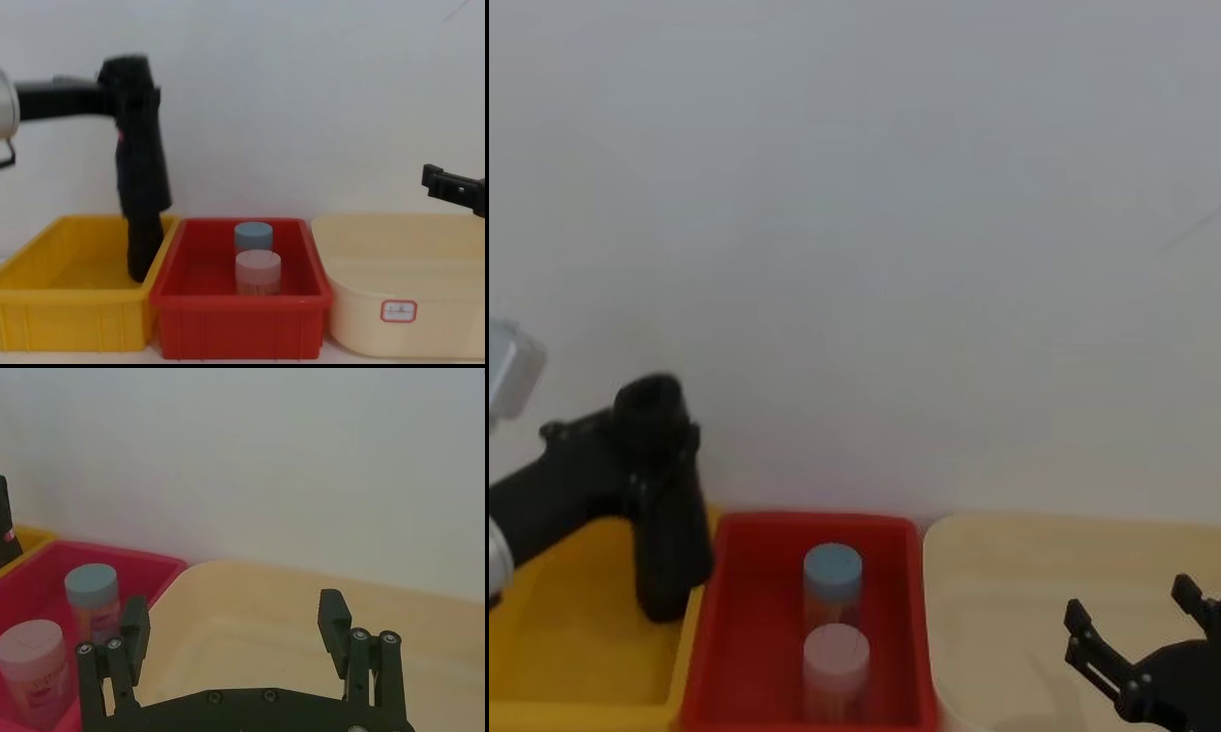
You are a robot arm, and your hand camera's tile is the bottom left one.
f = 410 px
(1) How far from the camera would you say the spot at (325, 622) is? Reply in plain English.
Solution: Relative to the camera, the spot at (325, 622) sits at a depth of 0.171 m.
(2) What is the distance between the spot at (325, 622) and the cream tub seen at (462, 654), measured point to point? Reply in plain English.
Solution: From the spot at (325, 622) to the cream tub seen at (462, 654) it is 0.303 m.
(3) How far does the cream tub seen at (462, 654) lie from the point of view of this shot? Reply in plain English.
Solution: The cream tub seen at (462, 654) sits 0.406 m from the camera.
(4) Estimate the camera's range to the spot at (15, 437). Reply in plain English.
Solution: The spot at (15, 437) lies at roughly 0.458 m from the camera.
